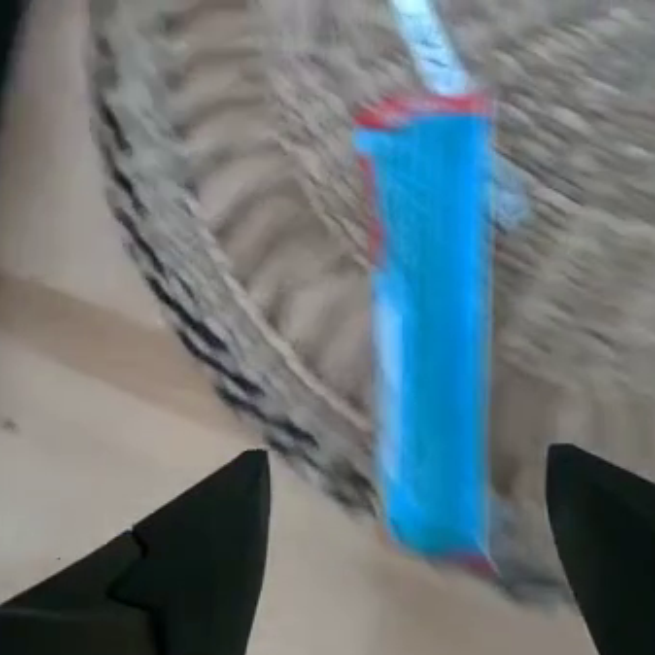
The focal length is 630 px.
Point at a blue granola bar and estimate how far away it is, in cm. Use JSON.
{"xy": [430, 319], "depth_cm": 16.7}
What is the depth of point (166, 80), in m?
0.22
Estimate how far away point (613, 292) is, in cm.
18.2
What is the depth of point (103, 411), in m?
0.23
